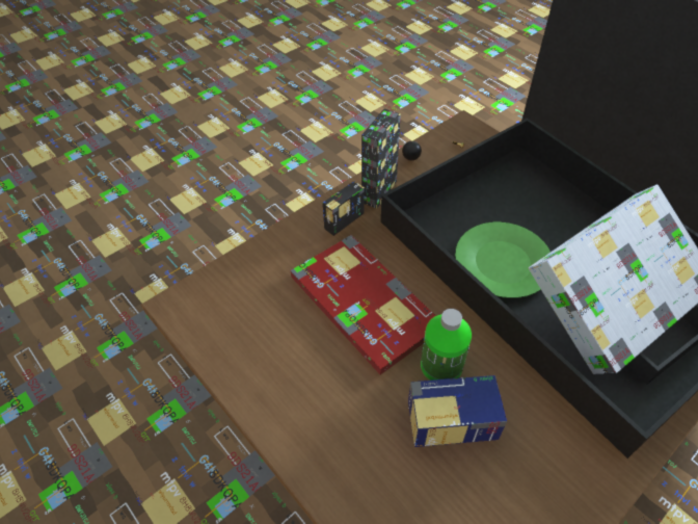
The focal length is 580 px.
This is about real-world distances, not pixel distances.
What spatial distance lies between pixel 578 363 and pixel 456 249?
297mm

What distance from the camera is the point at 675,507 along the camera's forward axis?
1489 millimetres

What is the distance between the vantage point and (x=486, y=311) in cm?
98.6

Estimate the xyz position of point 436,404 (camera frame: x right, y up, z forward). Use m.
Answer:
(0.127, -0.207, 0.841)

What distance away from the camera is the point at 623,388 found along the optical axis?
3.017 ft

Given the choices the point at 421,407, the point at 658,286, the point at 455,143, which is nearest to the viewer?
the point at 421,407

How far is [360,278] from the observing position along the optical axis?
3.437 ft

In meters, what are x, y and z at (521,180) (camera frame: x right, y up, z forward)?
(0.369, 0.174, 1.228)

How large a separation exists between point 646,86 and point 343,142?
1.331 m

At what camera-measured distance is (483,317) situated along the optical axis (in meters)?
1.005

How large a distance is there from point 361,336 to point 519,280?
317mm

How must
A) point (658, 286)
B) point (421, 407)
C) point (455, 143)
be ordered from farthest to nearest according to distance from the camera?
1. point (455, 143)
2. point (658, 286)
3. point (421, 407)

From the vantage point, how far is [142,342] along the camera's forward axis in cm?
184.3

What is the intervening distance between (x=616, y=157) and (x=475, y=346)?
0.806 meters

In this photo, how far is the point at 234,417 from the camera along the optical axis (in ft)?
2.979

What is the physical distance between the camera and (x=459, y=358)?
87.8 cm

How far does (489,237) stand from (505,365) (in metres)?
0.273

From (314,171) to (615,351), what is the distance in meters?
1.640

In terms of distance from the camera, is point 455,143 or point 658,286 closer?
point 658,286

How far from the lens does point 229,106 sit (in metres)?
2.605

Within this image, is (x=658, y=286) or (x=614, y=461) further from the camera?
(x=658, y=286)

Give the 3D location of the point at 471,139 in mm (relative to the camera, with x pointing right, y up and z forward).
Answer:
(279, 279, 1320)
